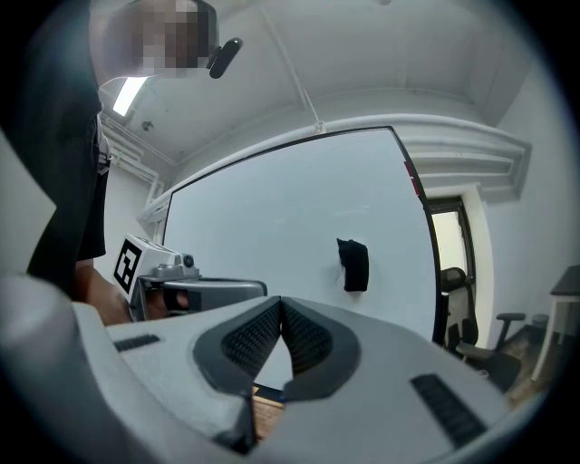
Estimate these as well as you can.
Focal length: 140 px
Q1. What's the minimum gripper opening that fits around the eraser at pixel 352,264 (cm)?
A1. 6.6 cm

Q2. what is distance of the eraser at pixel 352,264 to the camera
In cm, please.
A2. 31.9 cm

